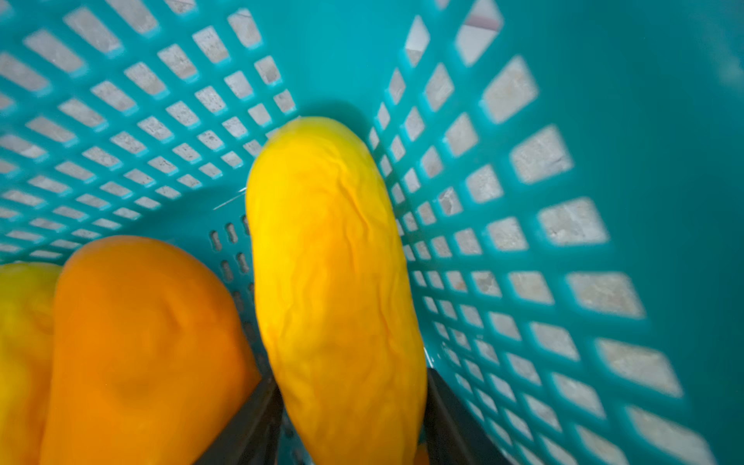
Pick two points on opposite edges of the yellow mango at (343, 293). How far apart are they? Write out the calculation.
Real size ≈ 4.9 cm
Edge pixels: (256, 312), (409, 280)
Size in pixels = √((409 − 256)² + (312 − 280)²) = 156 px
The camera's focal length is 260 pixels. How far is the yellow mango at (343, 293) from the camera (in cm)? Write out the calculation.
Distance = focal length × real size / size in pixels = 260 × 4.9 / 156 = 8.2 cm
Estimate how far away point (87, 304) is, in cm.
8.2
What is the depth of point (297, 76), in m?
0.093
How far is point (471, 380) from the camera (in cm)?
11.8
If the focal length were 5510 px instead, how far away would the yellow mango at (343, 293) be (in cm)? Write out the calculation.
Distance = focal length × real size / size in pixels = 5510 × 4.9 / 156 = 173.1 cm
